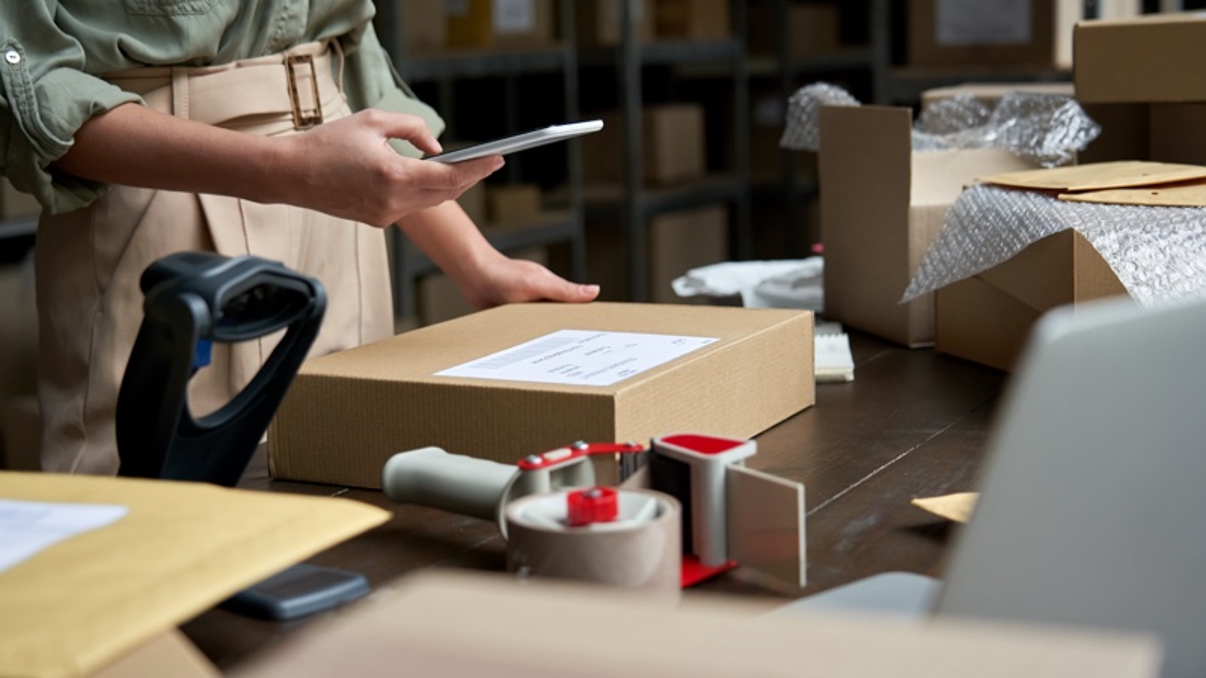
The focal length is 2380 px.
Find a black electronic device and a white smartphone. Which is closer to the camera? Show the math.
Black electronic device: at (237, 424), depth: about 155.5 cm
White smartphone: at (519, 142), depth: about 182.6 cm
Compare the depths: 155.5 < 182.6
Closer to the camera: black electronic device
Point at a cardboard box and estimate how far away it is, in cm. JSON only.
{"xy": [531, 412], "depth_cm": 171.2}
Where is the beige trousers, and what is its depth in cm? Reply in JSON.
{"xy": [192, 222], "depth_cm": 215.1}
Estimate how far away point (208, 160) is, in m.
2.013
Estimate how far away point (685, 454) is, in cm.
155.1
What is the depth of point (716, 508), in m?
1.541
